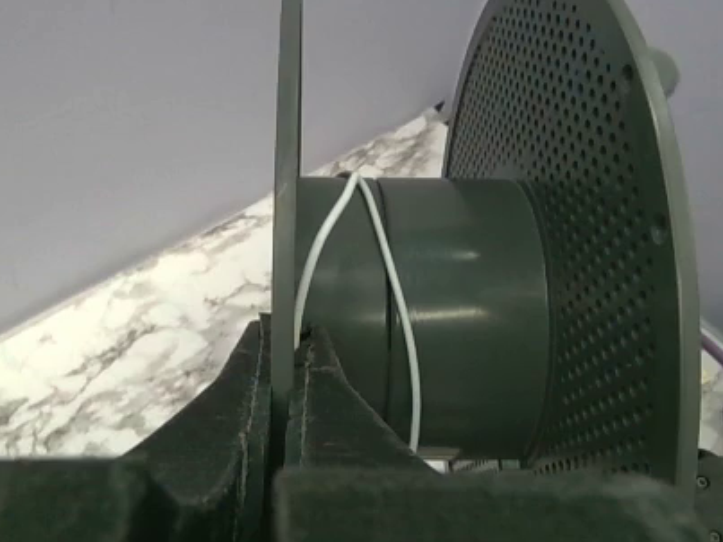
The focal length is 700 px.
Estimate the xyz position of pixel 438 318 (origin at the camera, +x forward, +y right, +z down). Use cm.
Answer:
(16.0, 1.7, 1.1)

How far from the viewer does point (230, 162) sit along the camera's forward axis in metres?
0.784

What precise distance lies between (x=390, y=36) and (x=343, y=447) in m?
0.822

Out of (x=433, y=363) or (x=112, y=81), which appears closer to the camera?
(x=433, y=363)

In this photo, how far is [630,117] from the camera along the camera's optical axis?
127 mm

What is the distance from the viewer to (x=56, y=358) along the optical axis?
2.272 feet

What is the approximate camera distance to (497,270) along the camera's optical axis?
163mm

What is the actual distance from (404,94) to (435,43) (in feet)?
0.257

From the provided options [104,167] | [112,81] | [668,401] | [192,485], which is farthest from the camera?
[104,167]

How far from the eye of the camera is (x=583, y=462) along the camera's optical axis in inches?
5.66

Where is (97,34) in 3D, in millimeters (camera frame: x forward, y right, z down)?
(542, -210, -188)

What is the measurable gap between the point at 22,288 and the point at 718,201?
2.587ft

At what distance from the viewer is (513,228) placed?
168mm

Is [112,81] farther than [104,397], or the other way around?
[104,397]

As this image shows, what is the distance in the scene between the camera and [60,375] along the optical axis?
682mm

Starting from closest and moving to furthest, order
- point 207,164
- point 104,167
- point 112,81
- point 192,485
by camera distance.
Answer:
point 192,485 → point 112,81 → point 104,167 → point 207,164

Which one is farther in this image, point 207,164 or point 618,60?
point 207,164

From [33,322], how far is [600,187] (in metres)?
0.695

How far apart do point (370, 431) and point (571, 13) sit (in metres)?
0.108

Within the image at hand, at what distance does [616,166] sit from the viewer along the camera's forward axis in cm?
13.1

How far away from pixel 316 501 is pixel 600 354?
114mm

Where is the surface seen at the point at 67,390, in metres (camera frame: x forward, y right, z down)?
(0.675, -0.288, 0.117)

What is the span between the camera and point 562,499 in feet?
0.111
